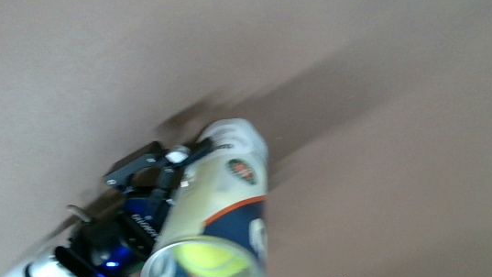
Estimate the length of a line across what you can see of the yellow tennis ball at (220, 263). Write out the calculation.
True size ≈ 5.0 cm
Endpoints: (174, 254), (245, 268)
Apparent size = sqrt((245 - 174)^2 + (268 - 254)^2) = 72 px
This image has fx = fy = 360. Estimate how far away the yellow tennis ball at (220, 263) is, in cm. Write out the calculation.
Distance = focal length * true size / apparent size = 360 * 5.0 / 72 = 25.0 cm
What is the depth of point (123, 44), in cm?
34.6
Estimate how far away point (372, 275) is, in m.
0.497
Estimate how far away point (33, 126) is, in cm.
39.0
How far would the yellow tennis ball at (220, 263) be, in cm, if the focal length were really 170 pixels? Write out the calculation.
Distance = focal length * true size / apparent size = 170 * 5.0 / 72 = 11.8 cm
